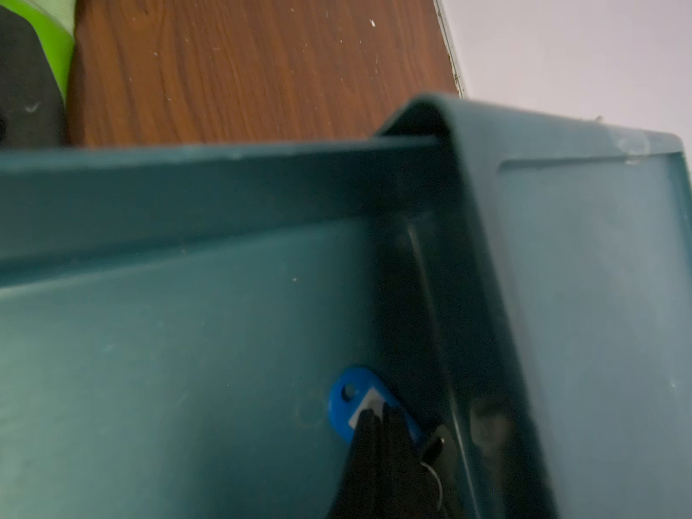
| point-to-point distance the blue key tag at (347, 399)–the spot at pixel (660, 315) | 0.136 metres |
| point-to-point distance the spot at pixel (667, 360)–the spot at pixel (410, 484) | 0.134 metres |
| point-to-point distance the spot at pixel (309, 84)–the spot at pixel (421, 73) | 0.220 metres |
| point-to-point distance the spot at pixel (127, 43)–the spot at pixel (591, 266) | 0.339 metres |
| the spot at pixel (660, 315) camera range | 0.114 metres |
| range to the spot at pixel (127, 43) | 0.244 metres |
| less depth (the spot at pixel (309, 84) vs the blue key tag at (347, 399)) | the blue key tag at (347, 399) |
| the spot at pixel (667, 360) depth from viewpoint | 0.114 metres |
